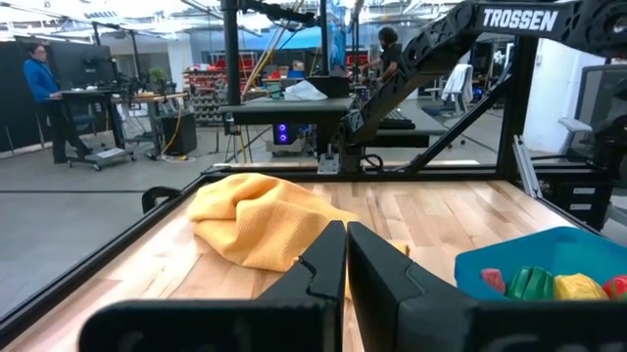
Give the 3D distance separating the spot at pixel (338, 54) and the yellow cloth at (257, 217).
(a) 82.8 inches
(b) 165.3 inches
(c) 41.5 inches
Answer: (c)
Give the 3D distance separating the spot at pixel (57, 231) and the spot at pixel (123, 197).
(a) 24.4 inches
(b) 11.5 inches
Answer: (a)
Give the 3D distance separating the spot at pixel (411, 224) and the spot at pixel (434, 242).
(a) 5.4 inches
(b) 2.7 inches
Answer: (b)
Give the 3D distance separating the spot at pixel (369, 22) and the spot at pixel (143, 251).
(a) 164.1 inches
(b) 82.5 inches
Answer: (a)
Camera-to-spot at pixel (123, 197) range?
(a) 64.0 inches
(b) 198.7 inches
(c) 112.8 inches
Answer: (c)
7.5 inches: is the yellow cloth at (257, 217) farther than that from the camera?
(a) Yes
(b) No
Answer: (a)
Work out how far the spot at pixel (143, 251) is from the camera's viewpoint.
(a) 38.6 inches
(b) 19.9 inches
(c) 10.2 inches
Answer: (b)
